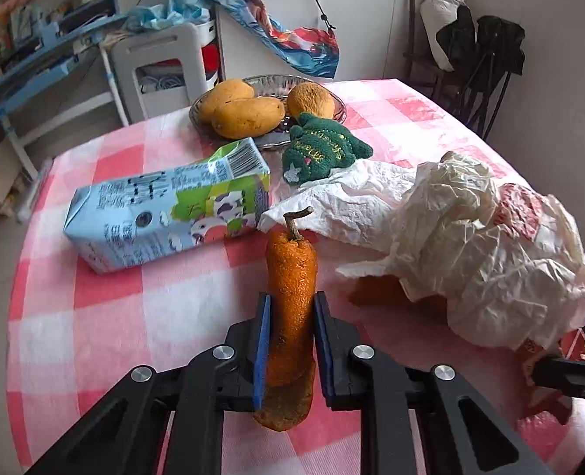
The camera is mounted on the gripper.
[INFO] Distance (point (260, 341), the round bench located at (115, 298)): 4.4 in
[INFO] range the dry stem located at (294, 226) to point (372, 86): 11.7 in
[INFO] the round bench located at (115, 298) distance from viewpoint: 5.5 in
[INFO] distance point (322, 415) to point (471, 100): 53.1 in
[INFO] measured depth of the dry stem located at (294, 226): 5.3 in
[INFO] estimated 3D distance, point (327, 66) to point (152, 186): 43.3 in
